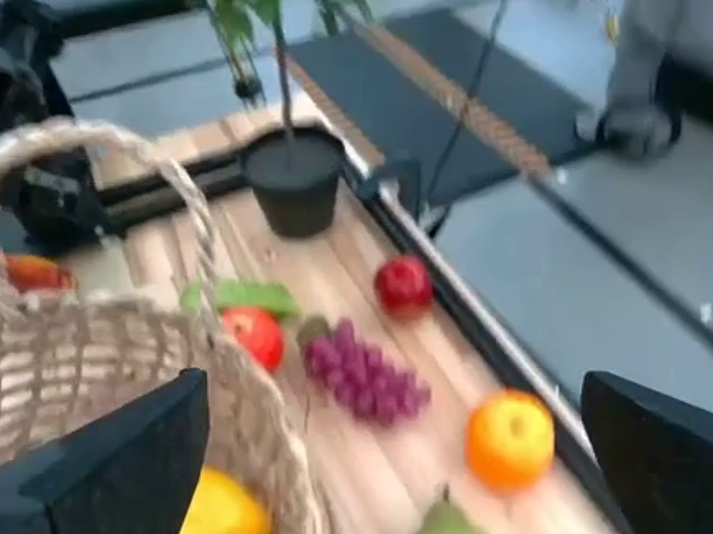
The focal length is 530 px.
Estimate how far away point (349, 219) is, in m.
0.67
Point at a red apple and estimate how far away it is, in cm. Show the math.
Position in the image: (403, 286)
Endpoints: (391, 258), (416, 316)
Size in the image = sqrt((416 - 391)**2 + (316 - 258)**2) = 63 px
True size ~ 6.5 cm
Distance = focal length * true size / size in the image = 530 * 6.5 / 63 = 54.7 cm
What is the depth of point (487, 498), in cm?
44.9
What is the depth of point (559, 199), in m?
1.93
